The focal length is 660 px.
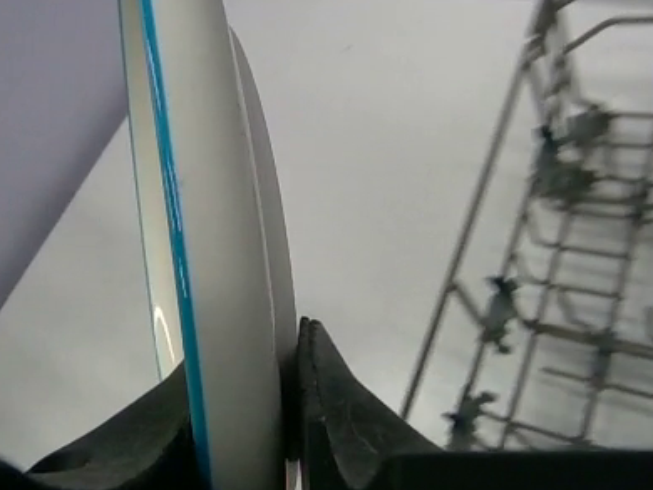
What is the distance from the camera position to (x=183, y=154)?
9.0 cm

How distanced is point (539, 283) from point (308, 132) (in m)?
0.280

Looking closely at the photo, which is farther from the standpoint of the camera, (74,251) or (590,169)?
(74,251)

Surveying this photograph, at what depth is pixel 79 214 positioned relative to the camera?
757mm

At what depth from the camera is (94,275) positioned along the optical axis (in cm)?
69.7

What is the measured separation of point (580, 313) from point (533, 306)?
32mm

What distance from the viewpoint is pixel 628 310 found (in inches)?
17.93

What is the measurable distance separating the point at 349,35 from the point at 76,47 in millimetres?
317

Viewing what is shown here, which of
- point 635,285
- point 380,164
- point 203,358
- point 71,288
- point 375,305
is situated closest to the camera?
point 203,358

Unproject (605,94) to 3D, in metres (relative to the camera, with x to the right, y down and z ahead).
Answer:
(0.221, -0.120, 0.534)

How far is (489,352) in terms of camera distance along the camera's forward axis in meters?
0.483

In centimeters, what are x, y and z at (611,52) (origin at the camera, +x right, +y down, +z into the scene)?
(23.2, -15.7, 54.8)

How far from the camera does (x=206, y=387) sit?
3.48 inches

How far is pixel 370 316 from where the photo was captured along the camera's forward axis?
53.9 cm

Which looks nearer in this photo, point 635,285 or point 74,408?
point 635,285

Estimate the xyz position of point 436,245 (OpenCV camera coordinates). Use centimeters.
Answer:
(8.8, 0.0, 54.2)

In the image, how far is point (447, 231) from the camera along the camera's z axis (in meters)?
0.542

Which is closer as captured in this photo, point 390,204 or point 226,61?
point 226,61

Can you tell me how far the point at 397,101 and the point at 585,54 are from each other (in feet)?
0.540

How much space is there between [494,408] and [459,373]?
0.036m

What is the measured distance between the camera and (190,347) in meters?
0.089

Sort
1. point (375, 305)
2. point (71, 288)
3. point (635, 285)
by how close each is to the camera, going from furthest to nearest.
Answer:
point (71, 288) → point (375, 305) → point (635, 285)

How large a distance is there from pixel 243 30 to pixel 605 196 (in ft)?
1.538
